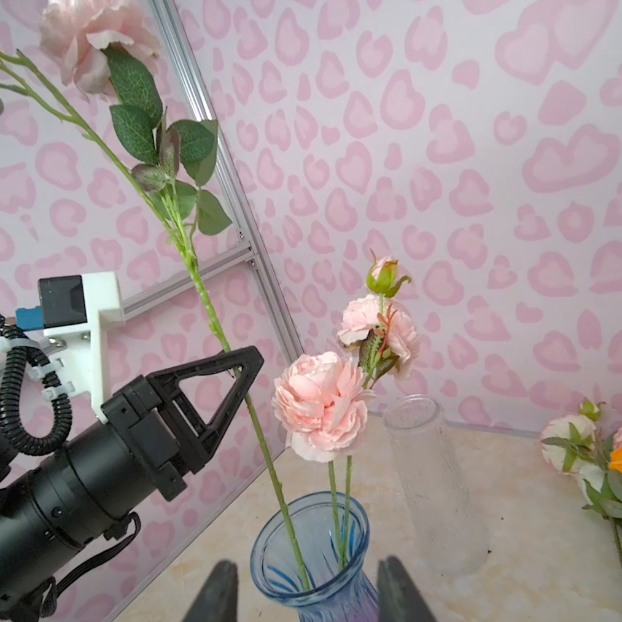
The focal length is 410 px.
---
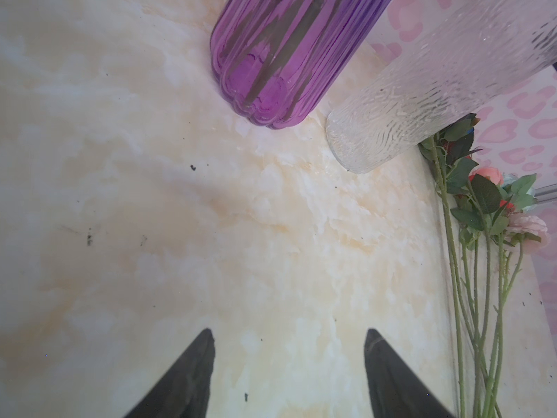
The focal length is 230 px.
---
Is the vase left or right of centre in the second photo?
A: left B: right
B
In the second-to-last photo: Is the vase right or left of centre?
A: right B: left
A
